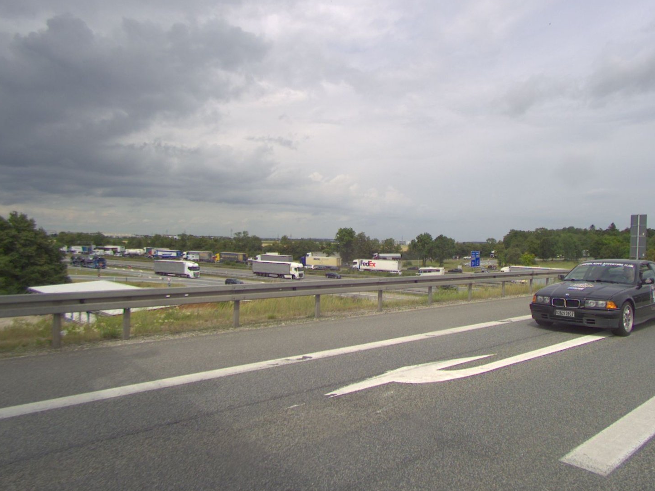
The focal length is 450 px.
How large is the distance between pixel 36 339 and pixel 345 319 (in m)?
5.68

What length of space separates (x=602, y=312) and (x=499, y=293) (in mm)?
8023

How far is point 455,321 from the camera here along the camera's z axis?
29.7ft

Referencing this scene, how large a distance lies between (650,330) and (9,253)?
88887 mm

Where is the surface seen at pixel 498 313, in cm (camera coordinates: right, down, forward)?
(399, 151, 1031)

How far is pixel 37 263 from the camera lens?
263 ft

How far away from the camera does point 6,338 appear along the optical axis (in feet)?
29.0

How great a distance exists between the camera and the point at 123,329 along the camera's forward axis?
9.26m

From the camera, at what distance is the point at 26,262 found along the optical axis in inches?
3048

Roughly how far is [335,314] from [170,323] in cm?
362

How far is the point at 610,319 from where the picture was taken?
7692 mm

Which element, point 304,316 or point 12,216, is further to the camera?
point 12,216

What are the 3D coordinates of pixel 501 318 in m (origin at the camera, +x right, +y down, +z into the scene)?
(3.74, 1.51, 9.51)

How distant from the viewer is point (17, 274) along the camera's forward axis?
7553 cm

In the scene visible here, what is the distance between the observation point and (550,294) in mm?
8659

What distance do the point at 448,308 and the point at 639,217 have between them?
2243cm

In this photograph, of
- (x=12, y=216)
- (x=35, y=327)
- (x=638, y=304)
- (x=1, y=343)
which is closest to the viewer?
(x=1, y=343)

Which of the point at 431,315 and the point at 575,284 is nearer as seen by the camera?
the point at 575,284

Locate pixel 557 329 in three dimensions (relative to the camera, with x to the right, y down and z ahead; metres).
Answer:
(4.37, 1.52, 8.36)

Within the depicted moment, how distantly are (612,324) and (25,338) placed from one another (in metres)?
10.5

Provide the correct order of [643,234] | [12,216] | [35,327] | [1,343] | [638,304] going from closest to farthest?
[1,343] → [638,304] → [35,327] → [643,234] → [12,216]

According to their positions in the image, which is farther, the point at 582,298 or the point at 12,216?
the point at 12,216

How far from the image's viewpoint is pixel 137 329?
859 cm
